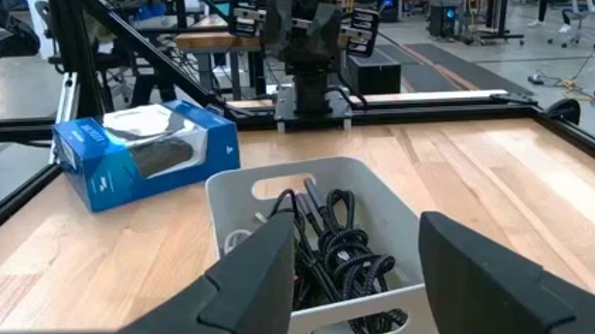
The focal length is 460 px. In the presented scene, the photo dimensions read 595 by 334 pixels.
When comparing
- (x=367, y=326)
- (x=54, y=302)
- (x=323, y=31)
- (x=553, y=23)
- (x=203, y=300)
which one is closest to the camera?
(x=203, y=300)

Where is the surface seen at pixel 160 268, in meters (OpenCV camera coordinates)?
(-0.121, 0.090, 0.417)

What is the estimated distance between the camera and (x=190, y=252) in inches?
17.26

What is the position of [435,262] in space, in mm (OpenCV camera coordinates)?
(30, 21, 100)

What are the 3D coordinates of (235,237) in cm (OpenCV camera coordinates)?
(-5.3, 6.1, 40.6)

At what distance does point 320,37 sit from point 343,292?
14.12 inches

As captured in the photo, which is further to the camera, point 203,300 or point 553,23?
point 553,23

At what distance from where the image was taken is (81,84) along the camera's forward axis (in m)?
0.735

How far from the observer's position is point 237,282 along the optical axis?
7.2 cm

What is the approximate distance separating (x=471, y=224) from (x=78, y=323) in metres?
0.358

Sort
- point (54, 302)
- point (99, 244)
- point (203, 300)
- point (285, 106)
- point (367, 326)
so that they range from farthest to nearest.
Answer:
point (285, 106)
point (99, 244)
point (54, 302)
point (367, 326)
point (203, 300)

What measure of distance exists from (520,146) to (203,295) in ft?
2.157

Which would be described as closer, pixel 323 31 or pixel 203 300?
pixel 203 300

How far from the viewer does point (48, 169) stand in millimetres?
638

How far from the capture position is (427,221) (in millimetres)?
105

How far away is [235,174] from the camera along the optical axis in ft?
1.305

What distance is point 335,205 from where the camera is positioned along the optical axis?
0.406 m

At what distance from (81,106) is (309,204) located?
0.509 metres

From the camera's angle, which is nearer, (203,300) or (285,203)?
(203,300)

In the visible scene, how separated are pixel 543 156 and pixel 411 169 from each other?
0.184 m

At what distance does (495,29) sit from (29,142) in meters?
5.145

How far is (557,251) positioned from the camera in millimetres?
401

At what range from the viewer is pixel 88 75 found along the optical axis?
2.410 ft
